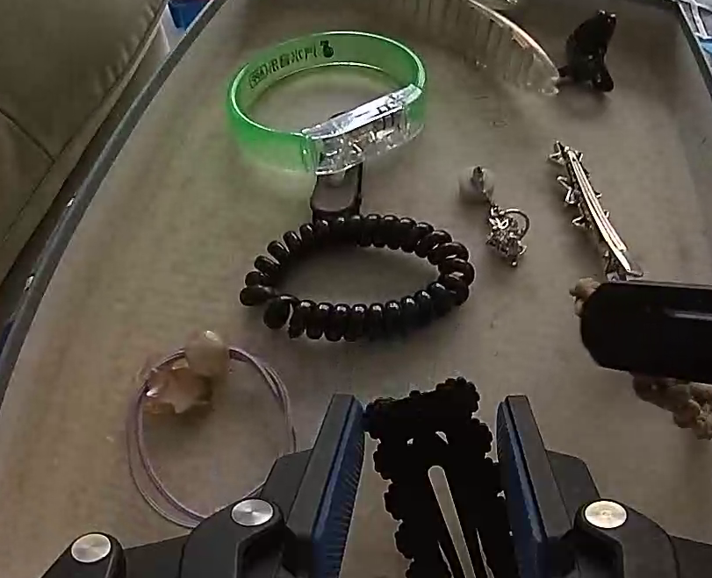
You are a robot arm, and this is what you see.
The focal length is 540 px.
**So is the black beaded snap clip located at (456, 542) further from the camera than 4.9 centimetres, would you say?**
yes

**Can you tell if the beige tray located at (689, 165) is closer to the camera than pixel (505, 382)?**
no

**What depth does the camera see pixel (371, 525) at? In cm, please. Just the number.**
12.9

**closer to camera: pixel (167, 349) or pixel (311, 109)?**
pixel (167, 349)

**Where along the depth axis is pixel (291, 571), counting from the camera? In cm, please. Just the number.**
7.6

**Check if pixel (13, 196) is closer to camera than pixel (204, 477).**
no

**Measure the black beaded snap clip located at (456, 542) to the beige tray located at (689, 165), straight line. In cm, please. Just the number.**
17.1

